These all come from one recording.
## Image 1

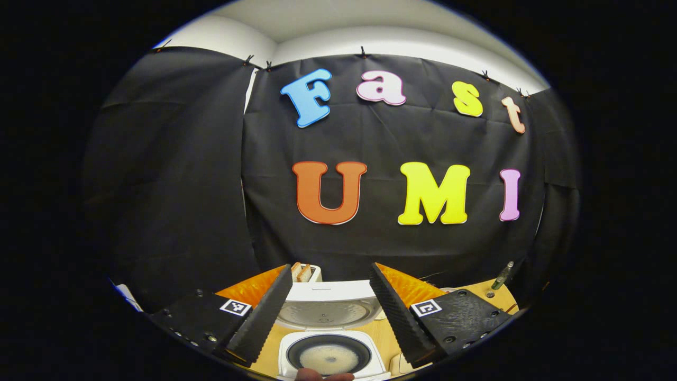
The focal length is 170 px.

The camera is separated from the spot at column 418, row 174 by 0.624 m.
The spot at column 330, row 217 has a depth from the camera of 0.710 m.
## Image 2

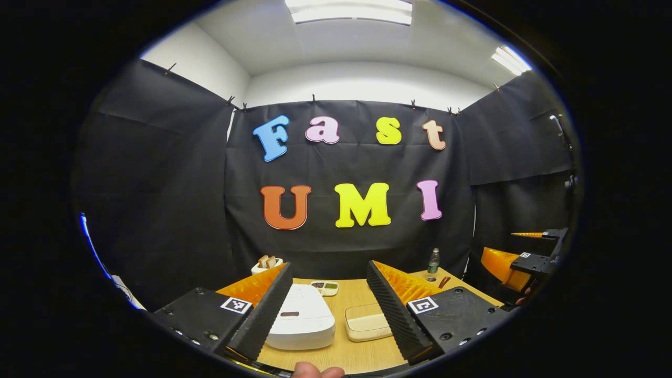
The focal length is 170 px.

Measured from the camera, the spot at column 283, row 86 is 1.169 m away.
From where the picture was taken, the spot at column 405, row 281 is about 0.100 m away.
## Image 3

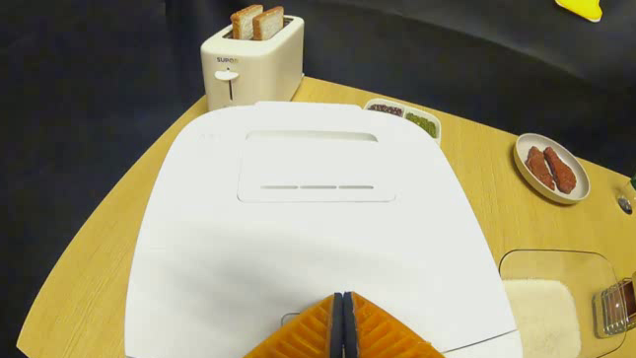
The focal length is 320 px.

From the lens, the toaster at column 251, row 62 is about 0.384 m away.
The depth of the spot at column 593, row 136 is 0.588 m.
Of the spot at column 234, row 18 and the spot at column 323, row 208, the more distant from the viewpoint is the spot at column 234, row 18.
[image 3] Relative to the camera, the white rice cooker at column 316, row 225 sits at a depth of 0.185 m.
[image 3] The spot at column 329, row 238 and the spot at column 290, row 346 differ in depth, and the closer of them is the spot at column 290, row 346.
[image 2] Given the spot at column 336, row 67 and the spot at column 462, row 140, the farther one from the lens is the spot at column 336, row 67.
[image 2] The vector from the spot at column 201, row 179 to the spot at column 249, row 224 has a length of 0.427 m.
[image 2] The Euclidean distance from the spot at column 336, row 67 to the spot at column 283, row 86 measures 0.579 m.
